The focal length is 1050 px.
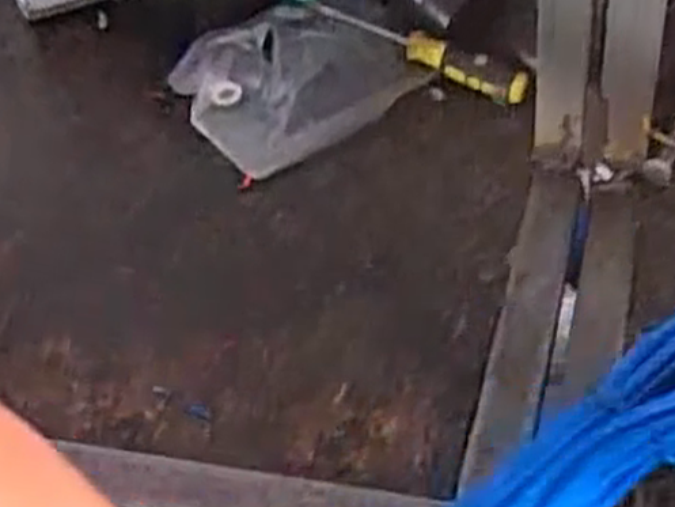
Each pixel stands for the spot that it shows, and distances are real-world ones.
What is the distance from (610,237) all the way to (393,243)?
0.524 ft

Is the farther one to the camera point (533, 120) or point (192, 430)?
point (533, 120)

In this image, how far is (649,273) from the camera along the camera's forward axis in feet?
2.42

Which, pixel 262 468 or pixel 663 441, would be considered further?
pixel 262 468

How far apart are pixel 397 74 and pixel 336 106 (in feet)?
0.18

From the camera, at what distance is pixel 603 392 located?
0.58 m

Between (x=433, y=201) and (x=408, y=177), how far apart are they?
3.6cm

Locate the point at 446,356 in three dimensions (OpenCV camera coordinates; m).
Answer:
(0.070, 0.066, 0.671)

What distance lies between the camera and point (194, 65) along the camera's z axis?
87.1cm

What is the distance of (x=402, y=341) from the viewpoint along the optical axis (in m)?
0.69

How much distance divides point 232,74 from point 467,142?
202 mm

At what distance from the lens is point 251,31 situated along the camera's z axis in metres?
0.89

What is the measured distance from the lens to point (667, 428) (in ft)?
1.80

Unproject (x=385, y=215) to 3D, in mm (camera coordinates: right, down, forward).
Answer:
(37, -28, 799)

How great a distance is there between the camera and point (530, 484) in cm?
54.6

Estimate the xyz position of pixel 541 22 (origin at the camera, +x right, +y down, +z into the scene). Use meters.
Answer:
(0.154, -0.174, 0.794)

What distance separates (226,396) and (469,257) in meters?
0.20

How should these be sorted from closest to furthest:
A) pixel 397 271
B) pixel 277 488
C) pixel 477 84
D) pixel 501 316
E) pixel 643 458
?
pixel 643 458 < pixel 277 488 < pixel 501 316 < pixel 397 271 < pixel 477 84

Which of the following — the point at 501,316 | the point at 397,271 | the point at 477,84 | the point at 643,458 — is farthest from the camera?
the point at 477,84

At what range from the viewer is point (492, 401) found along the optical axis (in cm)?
63.2

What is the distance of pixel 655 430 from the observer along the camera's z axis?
546mm

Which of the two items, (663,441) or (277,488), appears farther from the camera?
(277,488)

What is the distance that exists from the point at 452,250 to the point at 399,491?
0.21 meters
